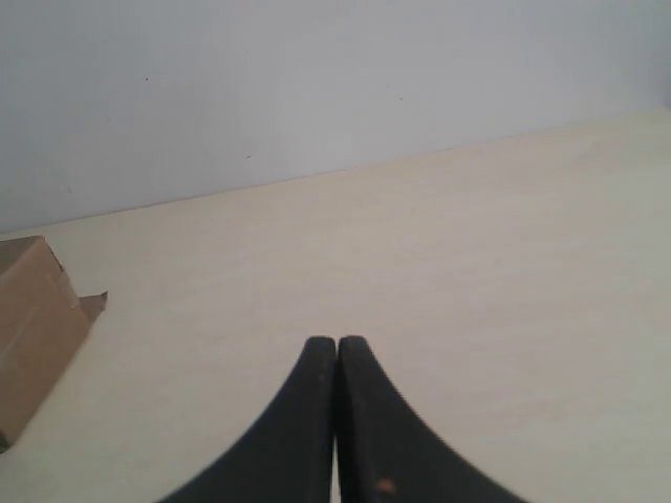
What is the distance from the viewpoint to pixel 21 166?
2.119 feet

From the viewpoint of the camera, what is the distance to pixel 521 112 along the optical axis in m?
0.63

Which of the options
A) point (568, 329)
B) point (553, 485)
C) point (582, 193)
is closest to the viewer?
point (553, 485)

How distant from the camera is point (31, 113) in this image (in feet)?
2.00

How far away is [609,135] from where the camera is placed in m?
0.60

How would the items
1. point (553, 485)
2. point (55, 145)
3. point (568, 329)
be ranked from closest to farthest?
point (553, 485) < point (568, 329) < point (55, 145)

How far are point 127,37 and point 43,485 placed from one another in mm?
443

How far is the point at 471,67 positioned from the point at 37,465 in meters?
0.56

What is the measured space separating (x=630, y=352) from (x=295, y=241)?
0.31 m

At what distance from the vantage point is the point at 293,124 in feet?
2.06

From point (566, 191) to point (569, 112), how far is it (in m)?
0.17

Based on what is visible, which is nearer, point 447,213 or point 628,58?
point 447,213

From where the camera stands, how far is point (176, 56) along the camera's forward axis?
57.9cm

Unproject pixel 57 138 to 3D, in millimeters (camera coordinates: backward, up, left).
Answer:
(-628, 116, 333)

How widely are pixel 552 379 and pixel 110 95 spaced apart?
542 mm

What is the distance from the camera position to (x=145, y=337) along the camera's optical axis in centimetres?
45.1

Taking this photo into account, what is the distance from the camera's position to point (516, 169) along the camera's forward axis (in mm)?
577

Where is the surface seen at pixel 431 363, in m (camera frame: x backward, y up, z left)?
(-0.362, -0.089, -0.068)

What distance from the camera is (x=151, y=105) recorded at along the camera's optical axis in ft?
2.00

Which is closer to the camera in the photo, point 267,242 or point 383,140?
point 267,242

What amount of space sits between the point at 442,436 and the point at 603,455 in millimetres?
86

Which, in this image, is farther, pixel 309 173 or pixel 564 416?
pixel 309 173

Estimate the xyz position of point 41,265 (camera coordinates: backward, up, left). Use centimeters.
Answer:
(-42.4, -2.5, 23.8)
